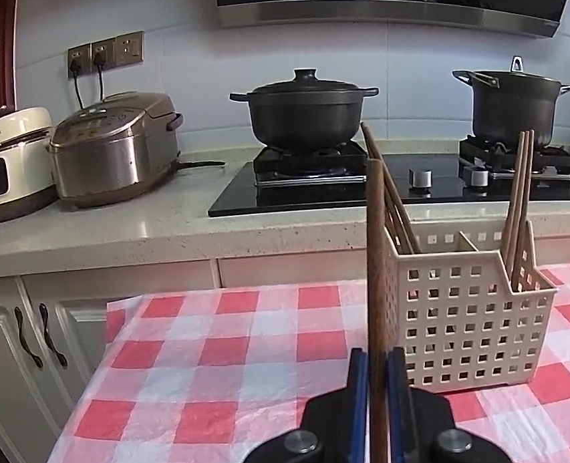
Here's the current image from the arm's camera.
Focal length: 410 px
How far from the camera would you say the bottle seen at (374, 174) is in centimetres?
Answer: I don't see the bottle anywhere in the frame.
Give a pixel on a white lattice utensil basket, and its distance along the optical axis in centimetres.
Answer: (474, 316), 30.6 cm
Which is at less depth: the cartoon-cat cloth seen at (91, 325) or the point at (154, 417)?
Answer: This photo doesn't show any cartoon-cat cloth.
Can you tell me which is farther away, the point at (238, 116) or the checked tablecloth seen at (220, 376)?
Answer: The point at (238, 116)
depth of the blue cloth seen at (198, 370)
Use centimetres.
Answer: I can't spot any blue cloth.
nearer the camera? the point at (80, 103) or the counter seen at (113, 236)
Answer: The counter seen at (113, 236)
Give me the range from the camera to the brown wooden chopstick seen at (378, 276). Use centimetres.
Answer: 12.0 cm
